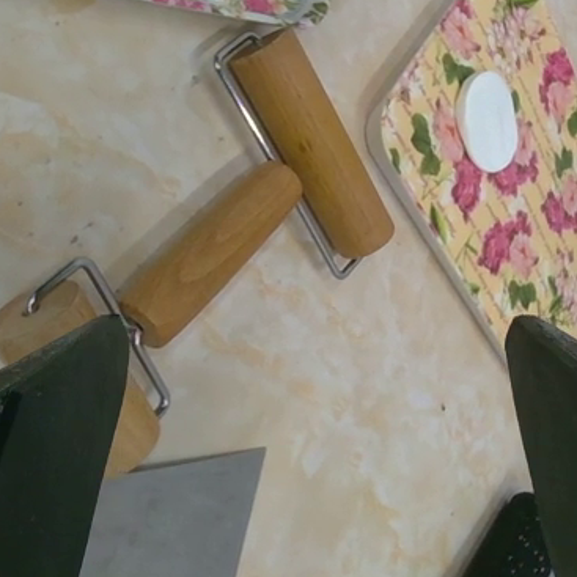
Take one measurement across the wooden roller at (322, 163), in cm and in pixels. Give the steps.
Actual size ≈ 10.4 cm
Edges: (259, 46), (371, 252)
Size in pixels = √((371 - 259)² + (252 - 46)²) = 234 px
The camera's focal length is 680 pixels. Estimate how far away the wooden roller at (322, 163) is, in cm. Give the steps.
Distance from the camera = focal length × actual size / size in pixels = 680 × 10.4 / 234 = 30.2 cm
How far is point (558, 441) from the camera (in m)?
0.116
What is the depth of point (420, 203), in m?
0.377
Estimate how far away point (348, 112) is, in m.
0.344
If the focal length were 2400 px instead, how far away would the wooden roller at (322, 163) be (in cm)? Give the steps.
Distance from the camera = focal length × actual size / size in pixels = 2400 × 10.4 / 234 = 106.7 cm
